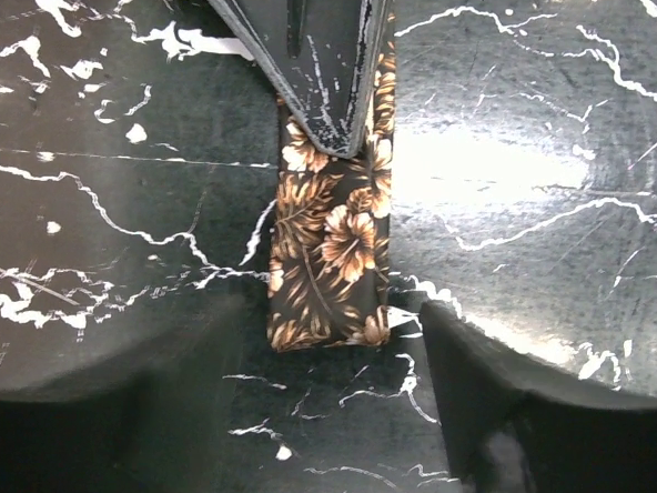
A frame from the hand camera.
[INFO] the spot at column 336, row 2 depth (centimetres): 12
[INFO] the spot at column 467, row 389 z-depth (centimetres): 10
[INFO] camera depth of the spot at column 407, row 469 (centimetres): 17
